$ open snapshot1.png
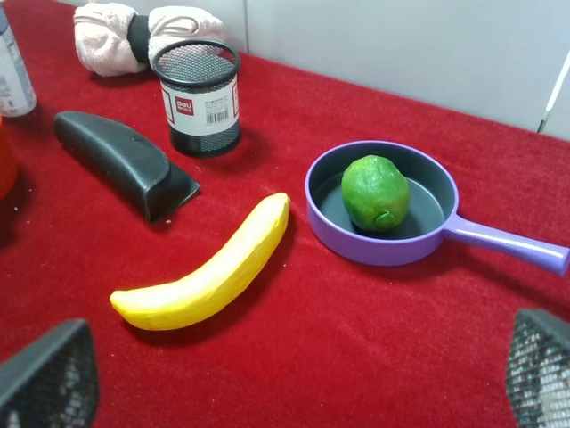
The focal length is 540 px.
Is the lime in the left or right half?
right
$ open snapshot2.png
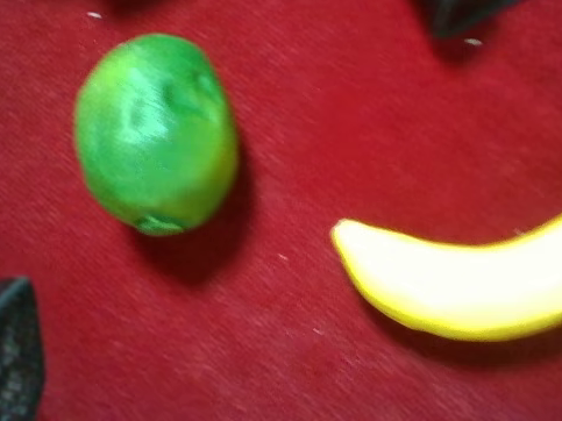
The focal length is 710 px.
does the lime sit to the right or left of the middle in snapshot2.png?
left
